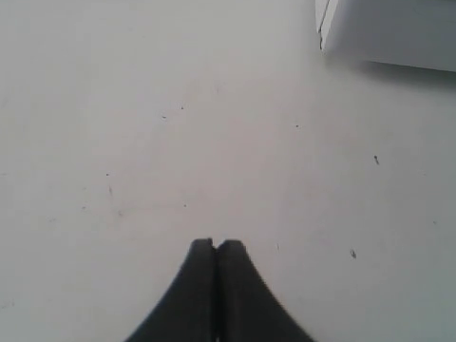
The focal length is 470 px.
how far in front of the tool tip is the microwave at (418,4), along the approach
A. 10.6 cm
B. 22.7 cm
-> B.
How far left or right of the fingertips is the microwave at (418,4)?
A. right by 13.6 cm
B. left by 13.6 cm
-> A.
